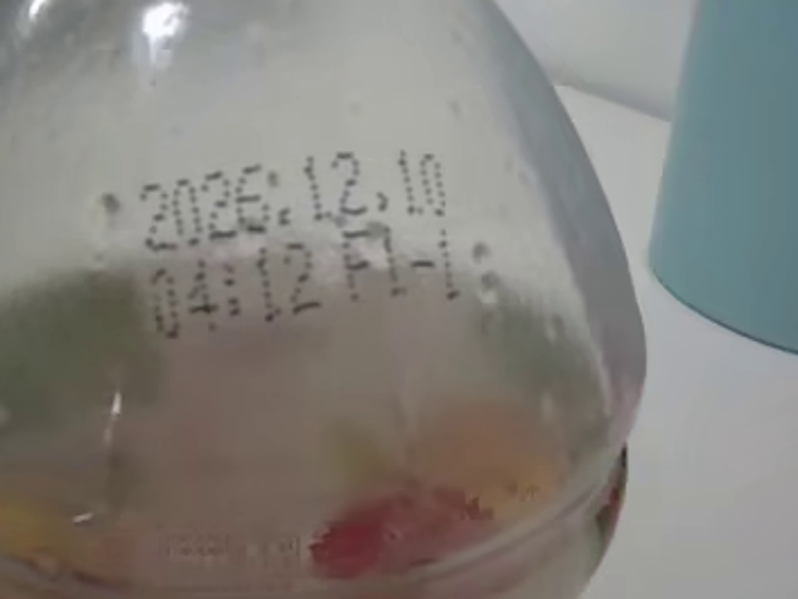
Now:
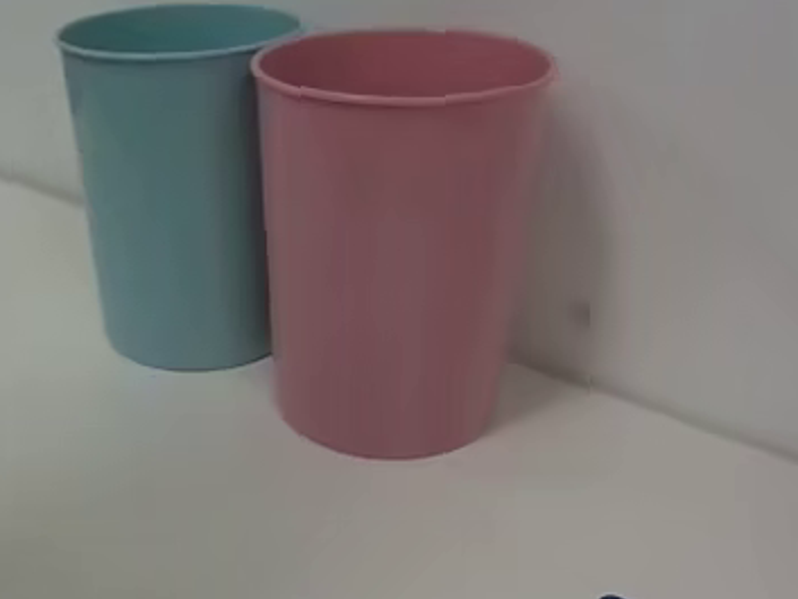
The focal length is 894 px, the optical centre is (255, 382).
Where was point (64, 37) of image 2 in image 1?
out of view
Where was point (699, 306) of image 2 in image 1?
out of view
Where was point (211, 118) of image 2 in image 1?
out of view
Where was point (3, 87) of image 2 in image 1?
out of view
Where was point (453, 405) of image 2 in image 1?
out of view
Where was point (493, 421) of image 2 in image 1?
out of view
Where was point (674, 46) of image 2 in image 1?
out of view
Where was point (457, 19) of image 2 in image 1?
out of view
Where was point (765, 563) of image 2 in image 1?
out of view
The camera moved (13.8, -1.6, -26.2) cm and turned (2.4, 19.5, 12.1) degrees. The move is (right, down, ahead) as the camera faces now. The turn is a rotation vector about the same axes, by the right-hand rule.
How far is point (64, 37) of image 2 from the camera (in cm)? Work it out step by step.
Same point in image 1: out of view, so can't triangulate
Depth by eye ≈ 58.6 cm
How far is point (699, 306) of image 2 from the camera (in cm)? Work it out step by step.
Same point in image 1: out of view, so can't triangulate
Depth by eye ≈ 53.3 cm
